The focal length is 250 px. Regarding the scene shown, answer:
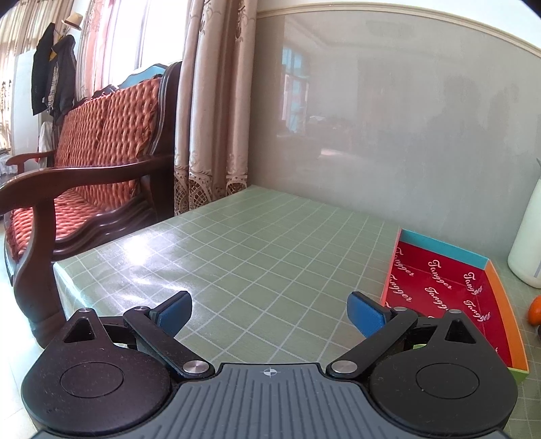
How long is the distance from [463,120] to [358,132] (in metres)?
0.257

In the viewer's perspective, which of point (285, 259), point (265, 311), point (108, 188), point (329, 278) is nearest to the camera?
point (265, 311)

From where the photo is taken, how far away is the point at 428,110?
426 millimetres

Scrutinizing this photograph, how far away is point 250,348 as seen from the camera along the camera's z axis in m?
0.206

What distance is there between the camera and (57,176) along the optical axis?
1.341ft

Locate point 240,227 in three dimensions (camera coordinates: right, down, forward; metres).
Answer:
(-0.051, -0.011, 0.426)

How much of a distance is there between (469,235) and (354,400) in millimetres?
601

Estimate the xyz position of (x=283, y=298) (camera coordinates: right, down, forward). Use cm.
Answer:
(1.4, 7.2, 27.3)

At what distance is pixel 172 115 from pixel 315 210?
52.1 centimetres

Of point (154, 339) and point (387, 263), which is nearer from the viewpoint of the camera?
point (154, 339)

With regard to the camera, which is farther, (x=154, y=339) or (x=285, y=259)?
(x=285, y=259)

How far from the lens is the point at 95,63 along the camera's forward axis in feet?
3.655

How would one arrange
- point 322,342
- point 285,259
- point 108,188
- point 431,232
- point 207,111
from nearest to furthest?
point 322,342 → point 285,259 → point 431,232 → point 207,111 → point 108,188

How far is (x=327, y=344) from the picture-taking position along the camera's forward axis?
0.216 m

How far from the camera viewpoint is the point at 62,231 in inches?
22.15

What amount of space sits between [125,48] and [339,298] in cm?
172.2

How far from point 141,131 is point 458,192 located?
2.953 feet

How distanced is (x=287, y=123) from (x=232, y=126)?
0.478 feet

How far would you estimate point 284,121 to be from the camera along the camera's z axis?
0.618 m

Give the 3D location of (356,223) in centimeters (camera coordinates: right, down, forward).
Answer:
(17.3, -2.0, 49.0)

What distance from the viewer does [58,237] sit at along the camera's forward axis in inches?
19.06

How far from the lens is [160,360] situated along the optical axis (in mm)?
64

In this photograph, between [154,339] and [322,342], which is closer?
[154,339]
